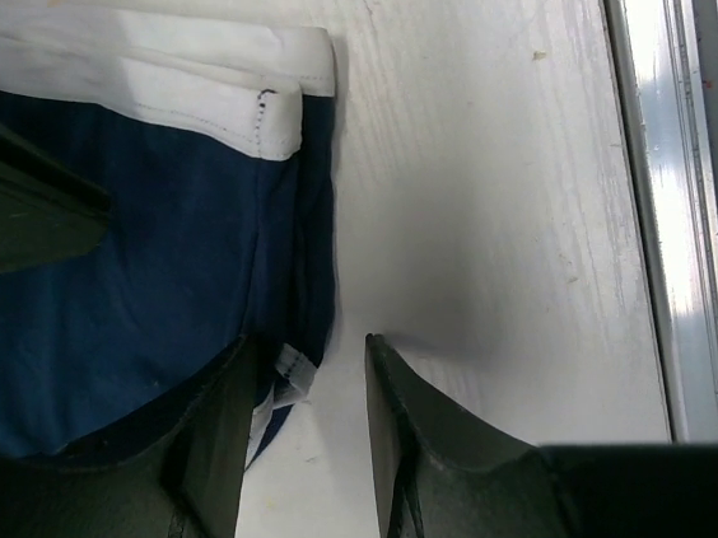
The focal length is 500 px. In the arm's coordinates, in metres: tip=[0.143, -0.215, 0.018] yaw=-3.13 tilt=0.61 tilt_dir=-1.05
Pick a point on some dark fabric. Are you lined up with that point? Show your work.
Dark fabric: at (214, 252)
Where the gripper would land, going straight down: (321, 328)
Offset right in the picture ≈ -0.033 m
Offset up in the picture ≈ 0.022 m
Picture right, in the arm's axes = (cos(yaw), sin(yaw)) = (cos(-3.13), sin(-3.13)) = (-1.000, -0.012)
Picture up, in the arm's axes = (-sin(yaw), cos(yaw)) = (0.012, -1.000)
Move = offset right × picture right + offset up × picture up = -0.033 × (-1.000, -0.012) + 0.022 × (0.012, -1.000) = (0.033, -0.022) m
New position = tip + move = (0.143, -0.215) + (0.033, -0.022) = (0.176, -0.237) m
Distance to move = √(0.033² + (-0.022)²) = 0.040 m
Lined up (within 0.02 m)? 0.040 ≥ 0.02, so no
